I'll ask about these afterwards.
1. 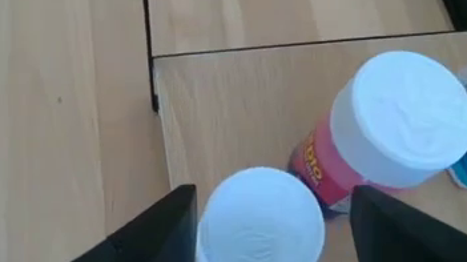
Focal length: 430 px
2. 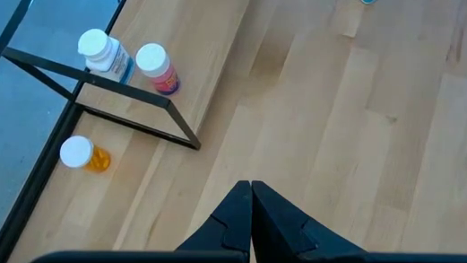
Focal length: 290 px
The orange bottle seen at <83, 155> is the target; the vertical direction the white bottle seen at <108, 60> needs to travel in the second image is down.
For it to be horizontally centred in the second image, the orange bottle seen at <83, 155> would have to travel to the right.
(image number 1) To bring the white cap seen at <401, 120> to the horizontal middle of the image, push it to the left.
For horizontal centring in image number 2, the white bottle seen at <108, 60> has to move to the right.
